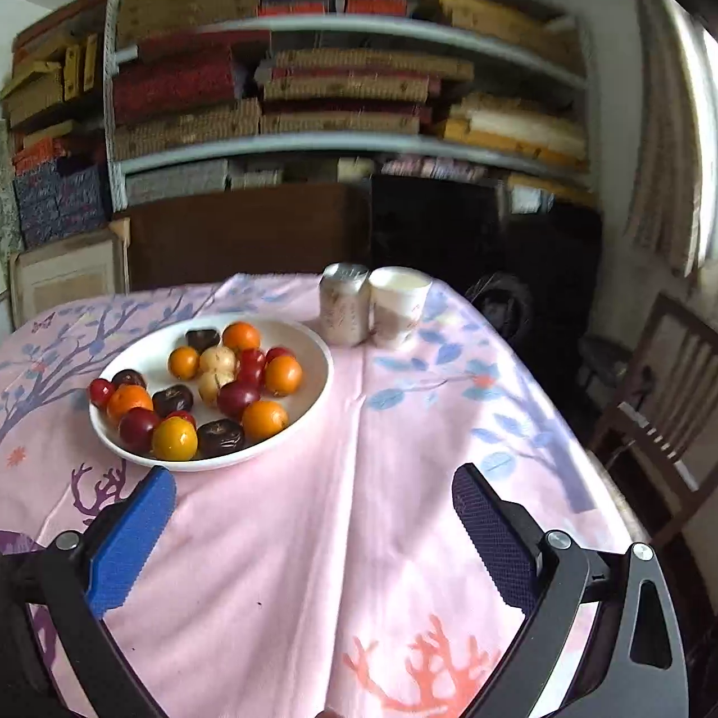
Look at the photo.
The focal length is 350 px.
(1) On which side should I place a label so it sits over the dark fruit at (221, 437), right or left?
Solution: Left.
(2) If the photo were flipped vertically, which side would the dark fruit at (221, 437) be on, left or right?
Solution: Left.
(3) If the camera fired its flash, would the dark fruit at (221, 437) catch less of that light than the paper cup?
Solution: No.
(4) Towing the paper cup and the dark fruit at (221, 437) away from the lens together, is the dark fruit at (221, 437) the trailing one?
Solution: Yes.
